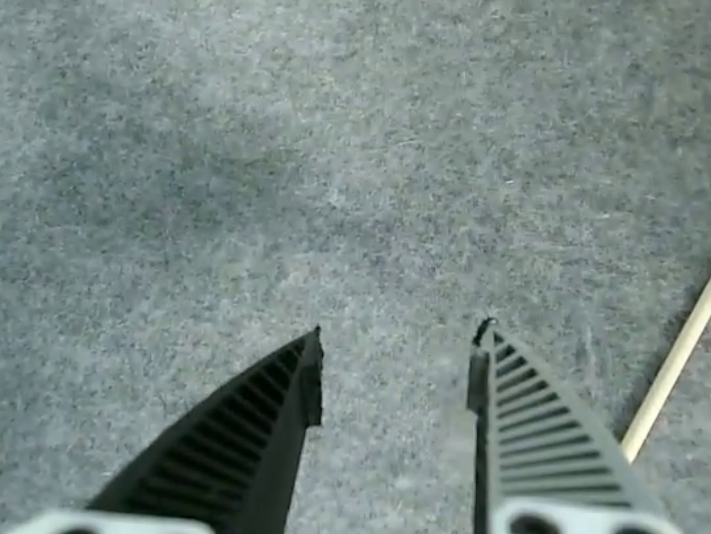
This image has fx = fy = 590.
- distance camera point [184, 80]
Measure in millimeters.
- 231 millimeters
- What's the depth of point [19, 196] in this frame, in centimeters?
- 22.2 centimeters
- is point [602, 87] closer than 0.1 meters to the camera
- No
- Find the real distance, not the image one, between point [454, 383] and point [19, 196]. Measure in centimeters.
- 17.5 centimeters
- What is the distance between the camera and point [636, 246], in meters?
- 0.219 meters
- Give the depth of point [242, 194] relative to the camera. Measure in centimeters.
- 22.2 centimeters
